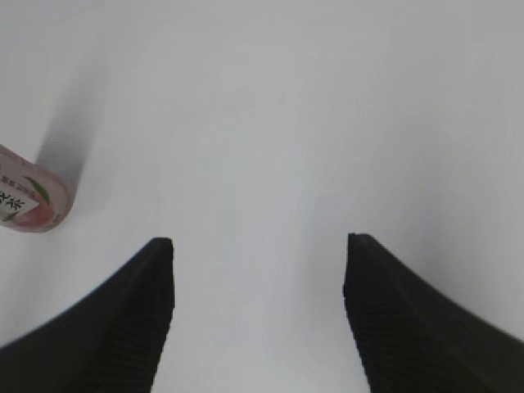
Q: Checking: how far is the bottle from my camera right now, in metres?
A: approximately 0.347 m
Q: need to line the fingers up with the bottle, which way, left or right?
A: left
